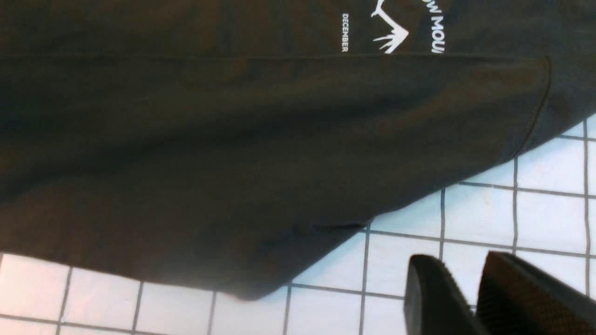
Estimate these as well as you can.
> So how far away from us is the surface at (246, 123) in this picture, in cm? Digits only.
28.8
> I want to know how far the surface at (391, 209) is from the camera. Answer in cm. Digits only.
28.3
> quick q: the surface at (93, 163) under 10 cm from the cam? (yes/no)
No
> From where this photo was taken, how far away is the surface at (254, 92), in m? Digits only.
0.292
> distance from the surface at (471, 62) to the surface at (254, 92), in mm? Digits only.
155
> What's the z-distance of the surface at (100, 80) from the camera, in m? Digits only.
0.296
